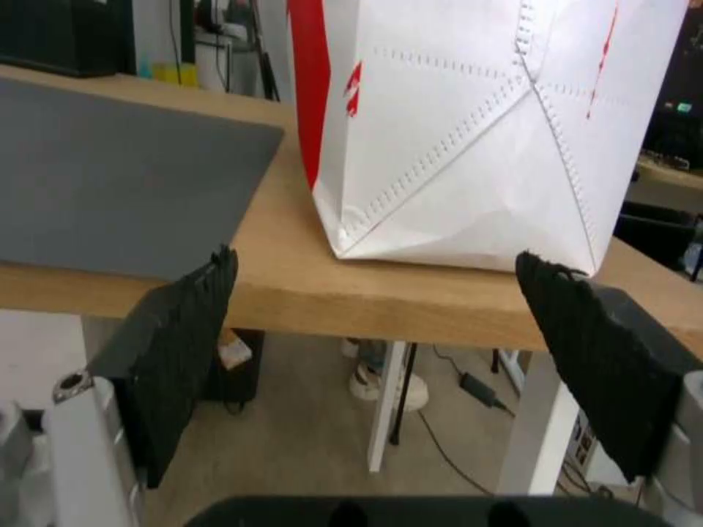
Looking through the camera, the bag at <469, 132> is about 204 mm away.
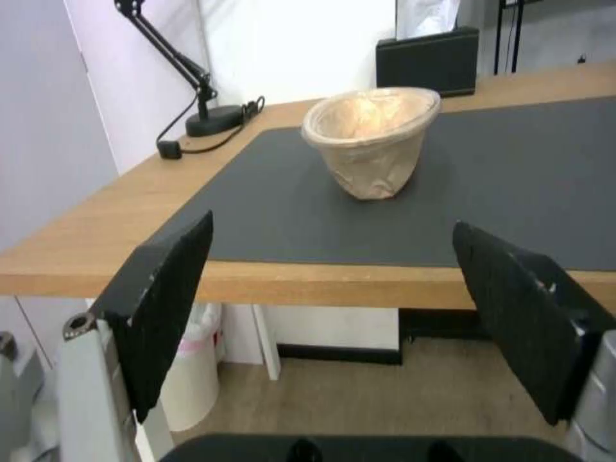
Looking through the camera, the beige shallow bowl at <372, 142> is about 273 mm away.
